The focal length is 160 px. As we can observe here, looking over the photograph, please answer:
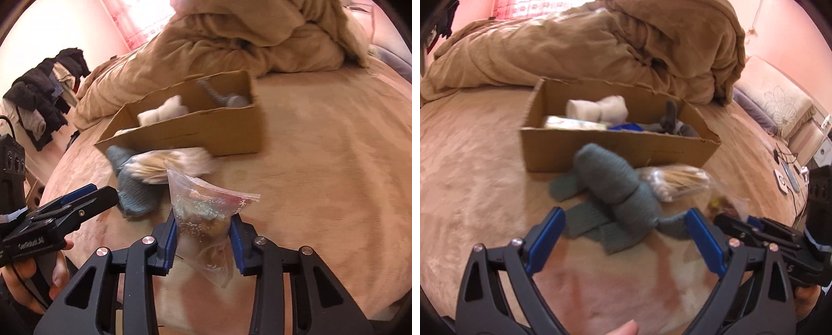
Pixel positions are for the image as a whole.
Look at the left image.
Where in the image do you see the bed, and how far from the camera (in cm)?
(322, 193), 12.2 cm

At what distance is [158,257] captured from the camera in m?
0.069

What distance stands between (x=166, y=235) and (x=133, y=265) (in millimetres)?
30

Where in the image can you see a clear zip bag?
[206,214]

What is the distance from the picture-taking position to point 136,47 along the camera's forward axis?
2.059 meters

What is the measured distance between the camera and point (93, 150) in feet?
1.293

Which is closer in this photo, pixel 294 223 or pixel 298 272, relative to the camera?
pixel 298 272

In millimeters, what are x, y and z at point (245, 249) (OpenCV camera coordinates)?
(22, 42, 73)

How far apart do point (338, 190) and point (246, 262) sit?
126 millimetres

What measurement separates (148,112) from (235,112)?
0.178 m

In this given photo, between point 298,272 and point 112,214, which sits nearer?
point 298,272

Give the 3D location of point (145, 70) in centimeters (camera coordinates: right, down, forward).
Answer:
(-15.9, -26.8, 35.0)

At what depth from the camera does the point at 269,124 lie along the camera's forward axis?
20.7 cm

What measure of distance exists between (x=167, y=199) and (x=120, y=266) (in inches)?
4.97

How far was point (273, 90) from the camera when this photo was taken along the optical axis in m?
0.267

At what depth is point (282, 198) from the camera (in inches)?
5.44

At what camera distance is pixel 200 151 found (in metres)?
0.181

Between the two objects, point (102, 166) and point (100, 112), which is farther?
point (100, 112)

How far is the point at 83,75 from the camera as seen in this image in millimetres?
1186
